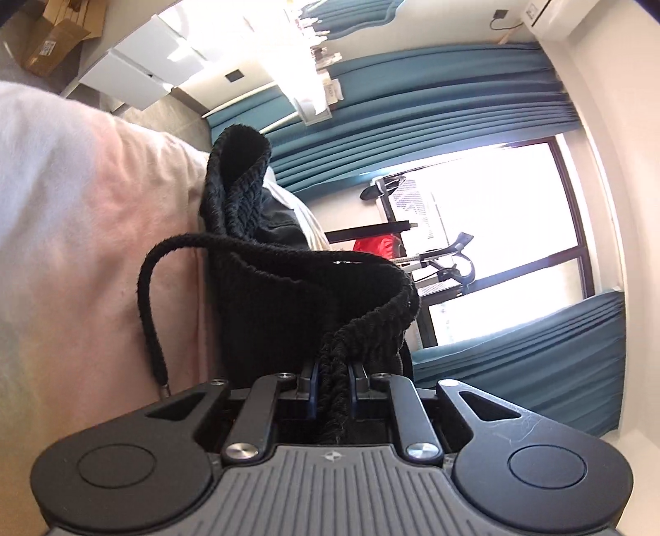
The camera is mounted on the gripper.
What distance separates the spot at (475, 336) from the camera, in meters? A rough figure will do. 1.73 m
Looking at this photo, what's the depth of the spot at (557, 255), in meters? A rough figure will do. 1.82 m
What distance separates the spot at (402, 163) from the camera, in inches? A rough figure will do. 68 in
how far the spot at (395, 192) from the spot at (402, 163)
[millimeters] 303 mm
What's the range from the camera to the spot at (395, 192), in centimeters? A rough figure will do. 202 cm
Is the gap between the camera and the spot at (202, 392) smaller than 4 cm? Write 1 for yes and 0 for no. 0
